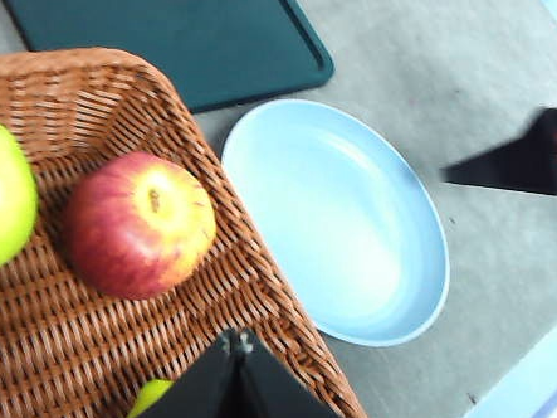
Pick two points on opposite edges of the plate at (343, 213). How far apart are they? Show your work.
True size ≈ 20.4 cm
Edge pixels: (277, 101), (417, 335)
Apparent size = √((417 − 277)² + (335 − 101)²) = 273 px
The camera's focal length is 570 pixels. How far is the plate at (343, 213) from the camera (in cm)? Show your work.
Distance from the camera = focal length × true size ÷ apparent size = 570 × 20.4 ÷ 273 = 42.6 cm
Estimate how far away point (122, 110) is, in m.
0.347
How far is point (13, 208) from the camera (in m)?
0.250
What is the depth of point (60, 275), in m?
0.309
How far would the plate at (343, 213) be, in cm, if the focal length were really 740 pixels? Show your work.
Distance from the camera = focal length × true size ÷ apparent size = 740 × 20.4 ÷ 273 = 55.3 cm
